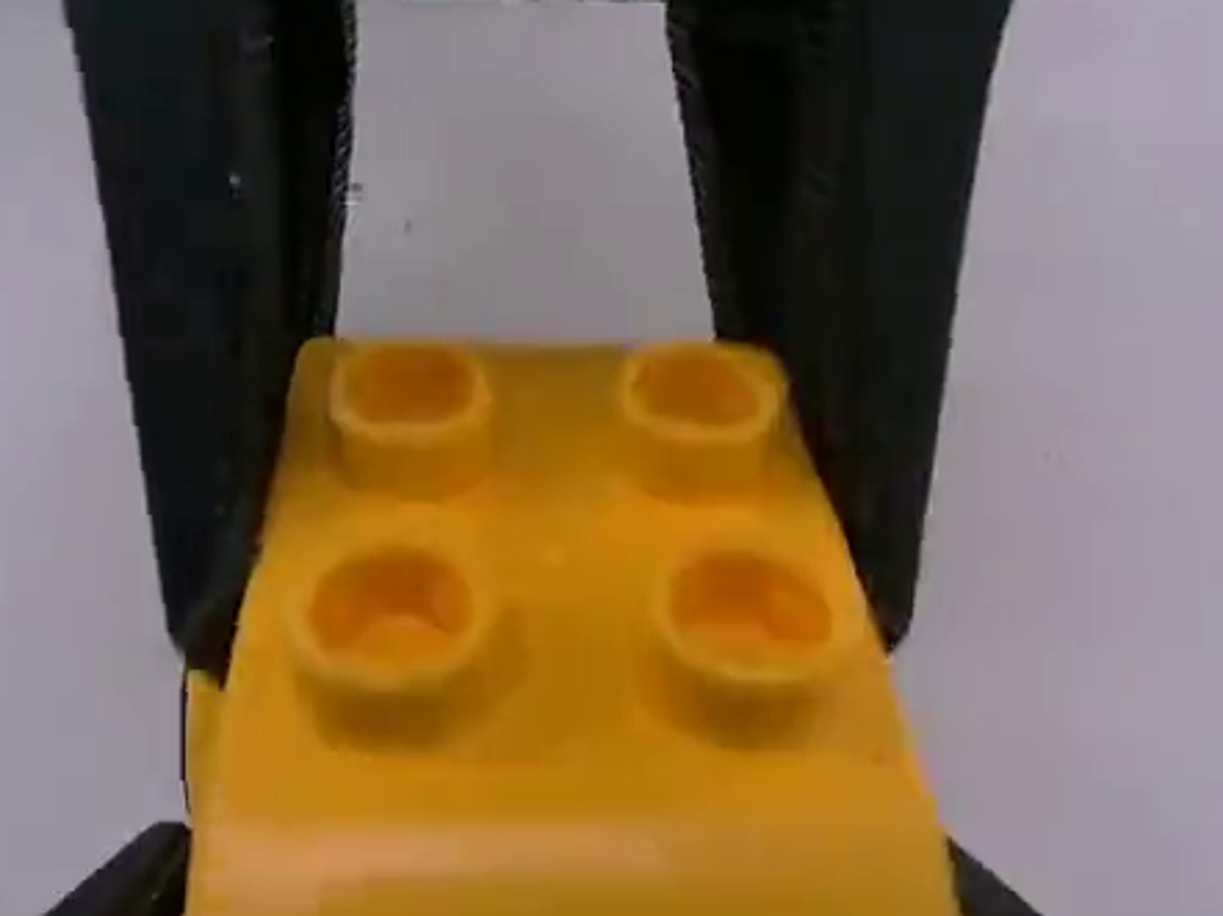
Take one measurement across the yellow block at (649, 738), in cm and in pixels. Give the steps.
Real size ~ 3.5 cm
Edges: (208, 738), (903, 738)
Size in the image = 903 - 208 = 695 px
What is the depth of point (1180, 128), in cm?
24.5
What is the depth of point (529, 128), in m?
0.23
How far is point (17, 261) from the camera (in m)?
0.18
